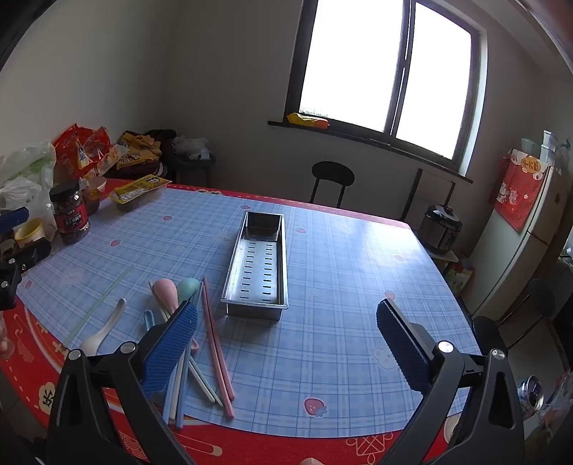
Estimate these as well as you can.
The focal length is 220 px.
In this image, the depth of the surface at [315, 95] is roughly 123.4 centimeters.
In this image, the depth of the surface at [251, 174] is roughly 140.1 centimeters.
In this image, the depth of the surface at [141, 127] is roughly 101.8 centimeters.
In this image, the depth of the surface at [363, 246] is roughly 54.8 centimeters.
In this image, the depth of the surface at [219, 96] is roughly 115.8 centimeters.
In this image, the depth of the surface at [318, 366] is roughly 26.3 centimeters.
